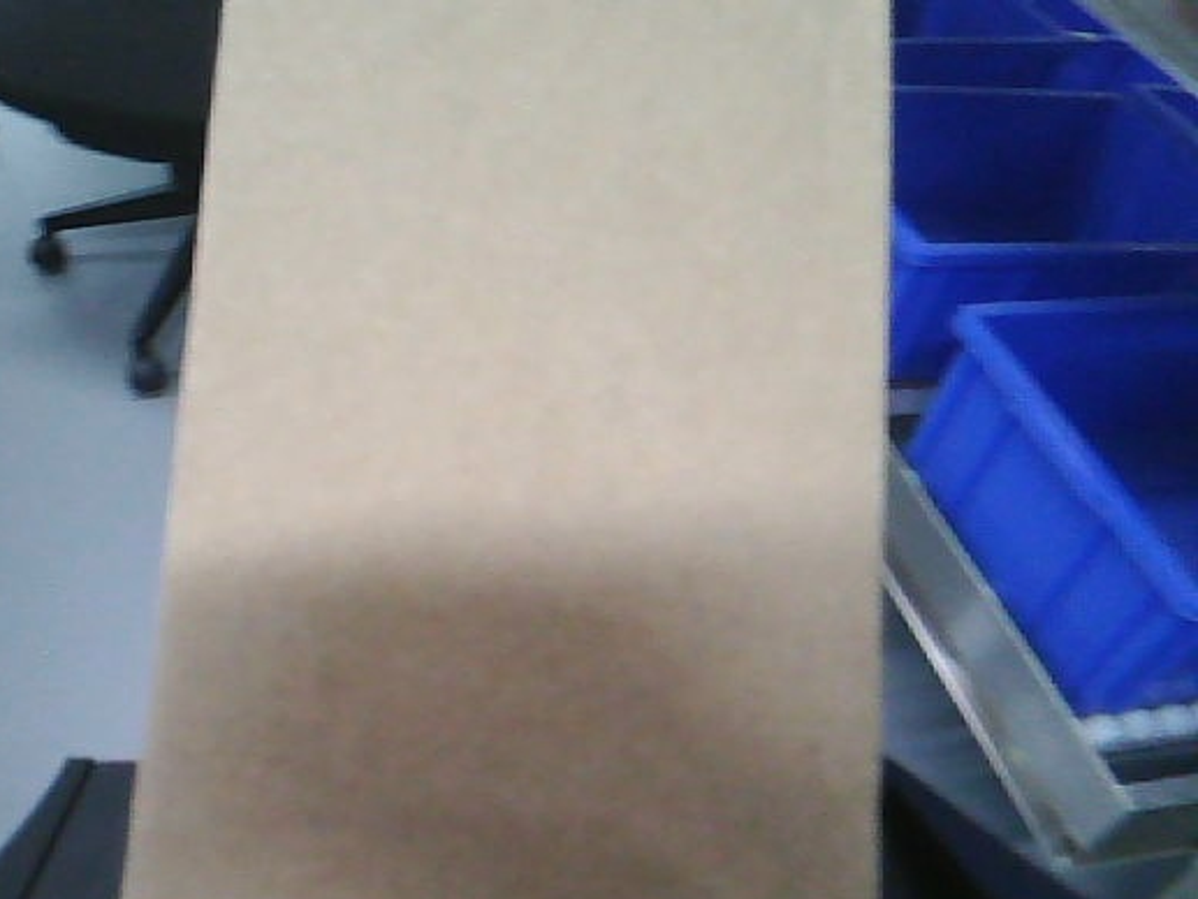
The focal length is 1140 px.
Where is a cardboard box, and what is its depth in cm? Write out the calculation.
Pixel: (527, 559)
Edges: (168, 551), (879, 561)
Size in the image = sqrt((879 - 168)^2 + (561 - 551)^2) = 711 px
Physical size: about 4.8 cm
Distance = focal length * physical size / size in the image = 1140 * 4.8 / 711 = 7.7 cm
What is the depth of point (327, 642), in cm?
7.8
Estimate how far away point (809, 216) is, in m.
0.083
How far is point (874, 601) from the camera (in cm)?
7.7
